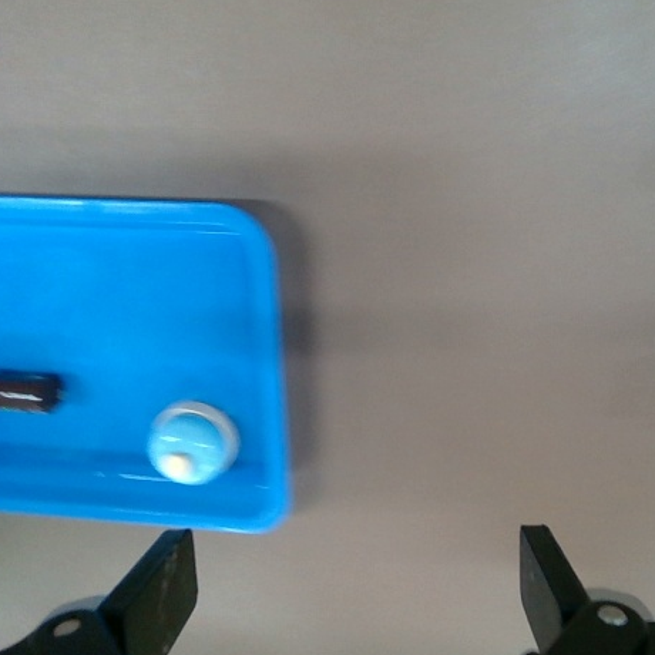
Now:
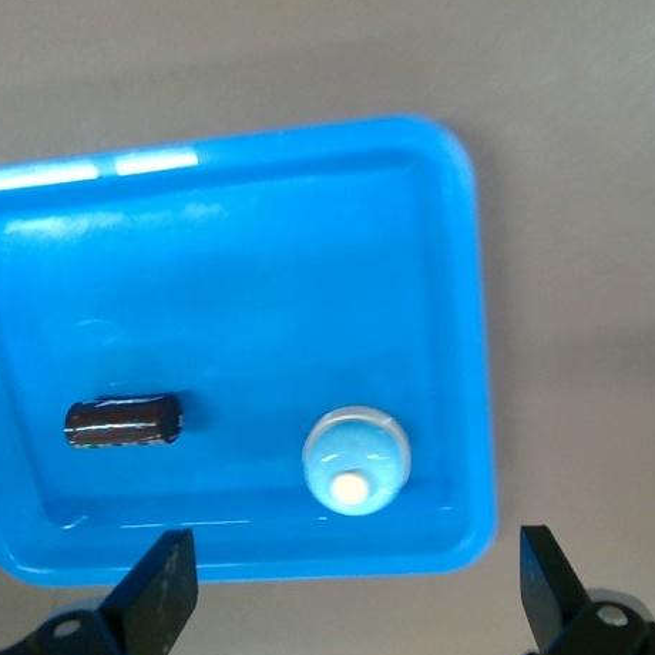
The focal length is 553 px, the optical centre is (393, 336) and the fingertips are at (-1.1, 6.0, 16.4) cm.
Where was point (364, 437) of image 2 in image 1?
[194, 430]
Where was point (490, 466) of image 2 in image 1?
[288, 461]
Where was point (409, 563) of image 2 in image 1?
[223, 523]
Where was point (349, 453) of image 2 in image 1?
[182, 440]
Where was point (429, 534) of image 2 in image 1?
[242, 504]
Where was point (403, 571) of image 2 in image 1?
[218, 528]
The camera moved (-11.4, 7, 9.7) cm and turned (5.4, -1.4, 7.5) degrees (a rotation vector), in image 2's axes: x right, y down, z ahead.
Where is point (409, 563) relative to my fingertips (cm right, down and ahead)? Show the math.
Match in image 1: (223, 523)
Lens distortion: small
With the camera's turn undone = (223, 523) rotated by (-5.4, 1.4, -7.5) degrees = (261, 602)
Shift in x = 261 − 409 = -148 px
Pixels from centre = 261 − 393 = -132 px
Depth = (focal length × move right − pixels from centre × move ahead) ÷ shift = (553 × (-11.4) − (-132) × 9.7) ÷ (-148) = (-6304.2 − (-1280.4)) ÷ (-148) = -5023.8 ÷ (-148) = 33.9 cm
Right of the camera = (x − centre x) × depth ÷ focal length = (409 − 393) × 33.9 ÷ 553 = 1.0 cm
Down from the camera = (y − centre y) × depth ÷ focal length = (563 − 336) × 33.9 ÷ 553 = 13.9 cm
Offset = (right, down, depth) − fingertips = (1.0, 13.9, 33.9) − (-1.1, 6.0, 16.4) = (2.1, 7.9, 17.5) cm
Would closing now pinch that exact spot? no
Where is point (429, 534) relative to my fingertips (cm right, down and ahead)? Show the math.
Match in image 1: (242, 504)
Lens distortion: small
With the camera's turn undone = (242, 504) rotated by (-5.4, 1.4, -7.5) degrees = (279, 580)
Shift in x = 279 − 429 = -150 px
Pixels from centre = 279 − 393 = -114 px
Depth = (focal length × move right − pixels from centre × move ahead) ÷ shift = (553 × (-11.4) − (-114) × 9.7) ÷ (-150) = (-6304.2 − (-1105.8)) ÷ (-150) = -5198.4 ÷ (-150) = 34.7 cm
Right of the camera = (x − centre x) × depth ÷ focal length = (429 − 393) × 34.7 ÷ 553 = 2.3 cm
Down from the camera = (y − centre y) × depth ÷ focal length = (534 − 336) × 34.7 ÷ 553 = 12.4 cm
Offset = (right, down, depth) − fingertips = (2.3, 12.4, 34.7) − (-1.1, 6.0, 16.4) = (3.4, 6.4, 18.3) cm
Would closing now pinch that exact spot? no
